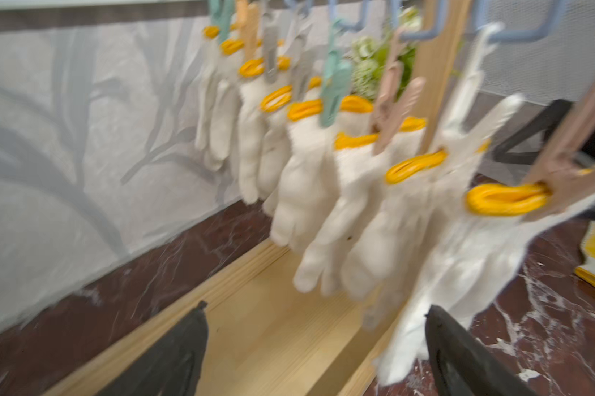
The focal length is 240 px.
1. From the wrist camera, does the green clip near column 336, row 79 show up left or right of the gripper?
right
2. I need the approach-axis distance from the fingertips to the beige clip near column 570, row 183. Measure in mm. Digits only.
38
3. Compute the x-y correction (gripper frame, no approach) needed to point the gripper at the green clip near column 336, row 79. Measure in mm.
17 right / 69 up
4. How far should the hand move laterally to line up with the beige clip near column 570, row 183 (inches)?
4.7 right
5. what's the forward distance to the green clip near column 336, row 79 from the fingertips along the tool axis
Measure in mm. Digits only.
141
